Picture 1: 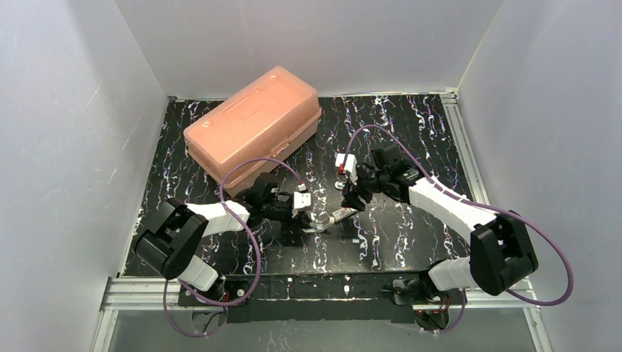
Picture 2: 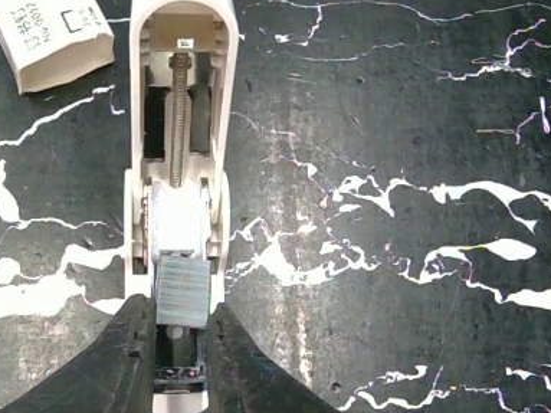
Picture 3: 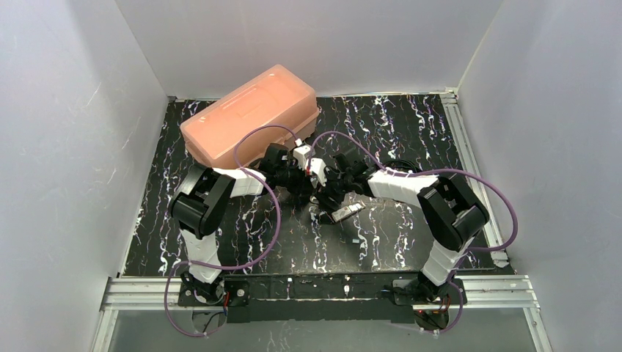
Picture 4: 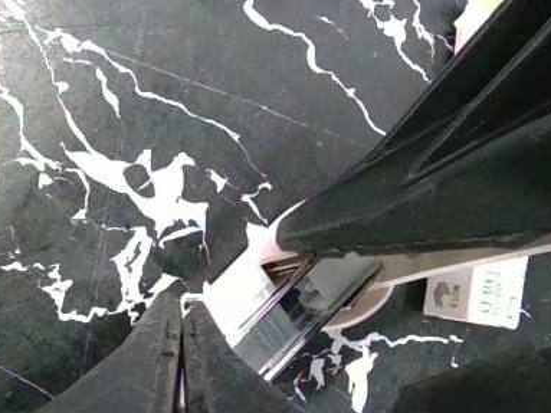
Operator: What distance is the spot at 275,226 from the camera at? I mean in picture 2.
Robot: 18.7 centimeters.
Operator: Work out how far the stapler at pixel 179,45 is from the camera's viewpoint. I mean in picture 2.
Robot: 12.6 centimeters.
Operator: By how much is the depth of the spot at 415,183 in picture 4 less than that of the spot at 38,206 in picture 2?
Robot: 5.3 centimeters.
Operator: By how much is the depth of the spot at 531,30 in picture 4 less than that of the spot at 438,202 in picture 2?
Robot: 6.7 centimeters.
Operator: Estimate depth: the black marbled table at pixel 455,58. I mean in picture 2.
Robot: 21.5 centimeters.
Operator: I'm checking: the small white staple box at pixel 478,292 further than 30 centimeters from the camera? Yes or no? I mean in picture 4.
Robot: No.
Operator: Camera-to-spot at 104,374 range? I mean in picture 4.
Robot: 9.3 centimeters.
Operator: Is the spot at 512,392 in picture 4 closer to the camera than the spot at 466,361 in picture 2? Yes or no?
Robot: Yes.
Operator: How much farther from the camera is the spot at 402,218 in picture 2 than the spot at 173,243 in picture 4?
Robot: 3.9 centimeters.
